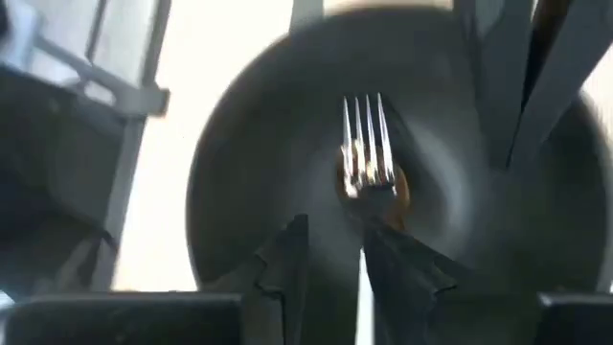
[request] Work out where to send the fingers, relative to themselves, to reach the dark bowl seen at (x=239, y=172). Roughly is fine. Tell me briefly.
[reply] 2 inches to the left, 0 inches up and 2 inches forward, gripper frame.
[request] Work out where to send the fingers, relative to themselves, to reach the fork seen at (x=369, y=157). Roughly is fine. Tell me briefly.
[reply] 1 inch to the right, 0 inches up and 2 inches forward, gripper frame.
